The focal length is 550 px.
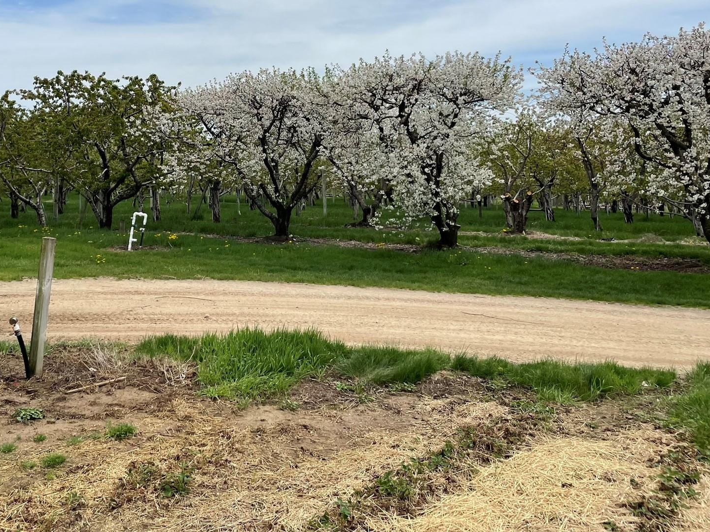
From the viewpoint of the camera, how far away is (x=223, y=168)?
2260 cm

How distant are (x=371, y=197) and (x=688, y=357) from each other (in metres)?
36.5

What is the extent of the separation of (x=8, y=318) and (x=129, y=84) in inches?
712

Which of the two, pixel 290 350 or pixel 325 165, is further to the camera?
pixel 325 165

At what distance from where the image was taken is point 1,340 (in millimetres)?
6564

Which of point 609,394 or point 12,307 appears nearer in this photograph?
point 609,394

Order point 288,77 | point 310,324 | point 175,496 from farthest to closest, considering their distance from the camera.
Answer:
point 288,77, point 310,324, point 175,496

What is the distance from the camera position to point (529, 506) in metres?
3.32

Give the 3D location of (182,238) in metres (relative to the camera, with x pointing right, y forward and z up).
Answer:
(-5.94, 18.98, 0.96)

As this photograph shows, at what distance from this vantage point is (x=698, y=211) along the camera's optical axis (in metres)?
15.1

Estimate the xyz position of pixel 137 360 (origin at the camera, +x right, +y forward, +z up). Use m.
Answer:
(-2.25, 5.70, -0.98)

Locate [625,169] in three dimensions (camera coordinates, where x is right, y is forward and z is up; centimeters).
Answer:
(904, 1820, 324)

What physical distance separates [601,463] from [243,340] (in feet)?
12.1

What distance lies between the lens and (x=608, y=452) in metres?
4.00

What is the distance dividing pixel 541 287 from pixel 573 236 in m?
13.4

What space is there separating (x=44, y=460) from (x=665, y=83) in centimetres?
1647

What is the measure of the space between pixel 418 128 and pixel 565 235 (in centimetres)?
1150

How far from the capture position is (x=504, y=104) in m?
17.3

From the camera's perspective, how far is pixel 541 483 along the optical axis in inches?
140

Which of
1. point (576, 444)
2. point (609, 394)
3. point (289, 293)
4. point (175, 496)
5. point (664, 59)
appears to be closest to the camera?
point (175, 496)

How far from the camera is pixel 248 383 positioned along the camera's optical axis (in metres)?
5.05

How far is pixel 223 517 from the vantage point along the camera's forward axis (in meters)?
3.14

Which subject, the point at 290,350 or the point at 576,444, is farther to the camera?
the point at 290,350
